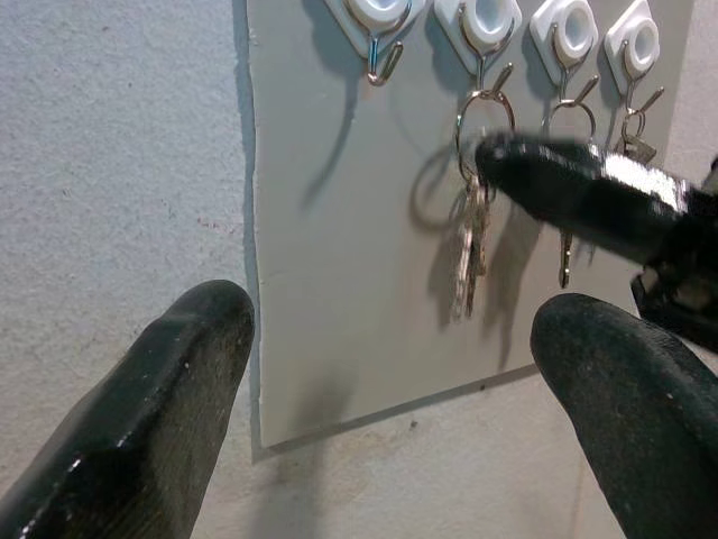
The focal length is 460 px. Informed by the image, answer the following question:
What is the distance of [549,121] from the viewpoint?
257 mm

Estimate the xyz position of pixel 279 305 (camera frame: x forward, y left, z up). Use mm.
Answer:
(208, 39, -16)

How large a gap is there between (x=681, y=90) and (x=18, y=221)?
39.9 cm

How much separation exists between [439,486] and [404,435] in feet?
0.189

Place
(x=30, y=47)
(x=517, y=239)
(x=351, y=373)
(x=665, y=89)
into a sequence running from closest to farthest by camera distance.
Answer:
1. (x=30, y=47)
2. (x=351, y=373)
3. (x=517, y=239)
4. (x=665, y=89)

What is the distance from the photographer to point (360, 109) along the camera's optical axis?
0.662 ft

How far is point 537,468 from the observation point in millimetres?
352

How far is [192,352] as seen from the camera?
0.070 m

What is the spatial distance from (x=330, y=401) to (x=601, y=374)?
0.177m

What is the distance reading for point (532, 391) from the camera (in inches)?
12.79

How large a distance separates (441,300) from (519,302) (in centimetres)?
6.4

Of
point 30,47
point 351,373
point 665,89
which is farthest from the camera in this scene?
point 665,89

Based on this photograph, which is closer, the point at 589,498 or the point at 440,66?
the point at 440,66

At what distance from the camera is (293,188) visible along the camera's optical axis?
197mm

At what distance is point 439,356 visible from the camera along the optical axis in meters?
0.267

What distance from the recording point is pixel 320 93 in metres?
0.191

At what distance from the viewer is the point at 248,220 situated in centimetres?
19.3

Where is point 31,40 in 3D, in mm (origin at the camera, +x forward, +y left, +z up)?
(143, 106, 73)

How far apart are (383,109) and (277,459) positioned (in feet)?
0.588

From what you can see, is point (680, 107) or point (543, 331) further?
point (680, 107)

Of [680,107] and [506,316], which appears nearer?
[506,316]

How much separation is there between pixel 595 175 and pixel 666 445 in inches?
4.34

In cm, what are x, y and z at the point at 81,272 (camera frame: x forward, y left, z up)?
(16.8, 10.6, 0.0)
